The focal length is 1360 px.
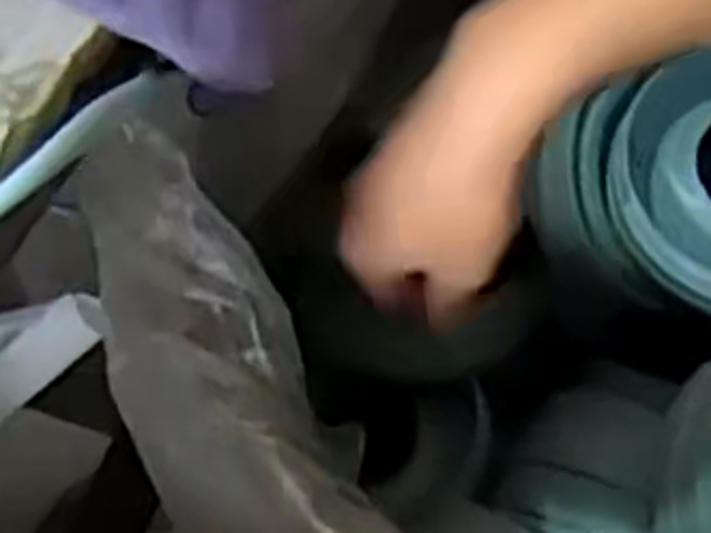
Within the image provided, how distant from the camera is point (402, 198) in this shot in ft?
1.667

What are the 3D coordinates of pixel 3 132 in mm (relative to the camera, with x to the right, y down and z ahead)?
(-110, -42, 417)

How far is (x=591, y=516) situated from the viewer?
0.744 m

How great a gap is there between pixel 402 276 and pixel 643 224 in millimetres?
268

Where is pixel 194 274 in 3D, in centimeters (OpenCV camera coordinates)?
(-6.3, 0.3, 52.6)

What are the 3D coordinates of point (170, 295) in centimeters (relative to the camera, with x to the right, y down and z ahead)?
(-7.3, 1.1, 53.1)

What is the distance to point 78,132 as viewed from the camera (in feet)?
1.291

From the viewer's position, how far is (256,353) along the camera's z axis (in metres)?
0.530

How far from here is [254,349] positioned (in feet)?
1.738

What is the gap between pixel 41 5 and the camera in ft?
1.482

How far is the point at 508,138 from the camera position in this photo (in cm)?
47.7

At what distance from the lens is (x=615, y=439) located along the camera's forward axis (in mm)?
771

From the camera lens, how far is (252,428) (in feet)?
1.664

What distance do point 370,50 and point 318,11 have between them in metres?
0.046
